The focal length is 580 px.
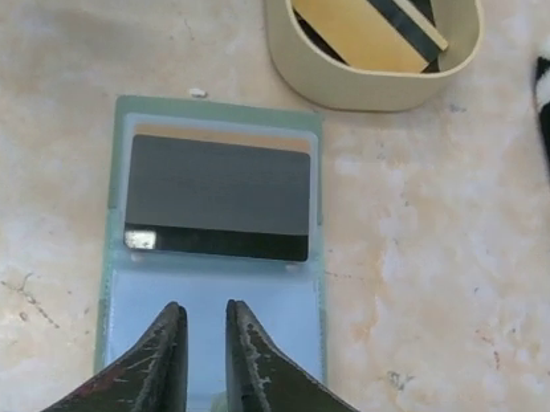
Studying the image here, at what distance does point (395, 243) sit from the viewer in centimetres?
29.6

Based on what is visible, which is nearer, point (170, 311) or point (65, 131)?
point (170, 311)

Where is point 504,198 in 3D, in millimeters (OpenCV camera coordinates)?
(122, -4, 321)

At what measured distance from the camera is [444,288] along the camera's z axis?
294mm

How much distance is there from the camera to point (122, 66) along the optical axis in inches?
11.41

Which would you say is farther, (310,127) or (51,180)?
(310,127)

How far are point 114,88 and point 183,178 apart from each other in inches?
2.52

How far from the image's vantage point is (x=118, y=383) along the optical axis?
0.088 m

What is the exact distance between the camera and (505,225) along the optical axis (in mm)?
315

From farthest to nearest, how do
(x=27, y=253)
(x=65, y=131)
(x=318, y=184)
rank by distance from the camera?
(x=318, y=184), (x=65, y=131), (x=27, y=253)

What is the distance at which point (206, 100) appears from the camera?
0.295m

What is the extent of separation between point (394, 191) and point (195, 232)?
0.361 feet

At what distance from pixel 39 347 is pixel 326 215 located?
0.491 ft

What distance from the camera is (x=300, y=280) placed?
0.265m

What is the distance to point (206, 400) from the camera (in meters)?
0.237

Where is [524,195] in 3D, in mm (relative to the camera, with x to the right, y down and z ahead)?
(134, -5, 324)

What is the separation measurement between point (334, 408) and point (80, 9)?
273 mm

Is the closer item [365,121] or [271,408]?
[271,408]

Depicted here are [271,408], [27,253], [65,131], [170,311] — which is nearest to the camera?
[271,408]

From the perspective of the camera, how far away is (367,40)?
310 mm

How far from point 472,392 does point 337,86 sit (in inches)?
6.33

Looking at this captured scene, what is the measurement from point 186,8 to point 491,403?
254 millimetres

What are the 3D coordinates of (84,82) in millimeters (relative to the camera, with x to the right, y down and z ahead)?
(-96, -62, 282)
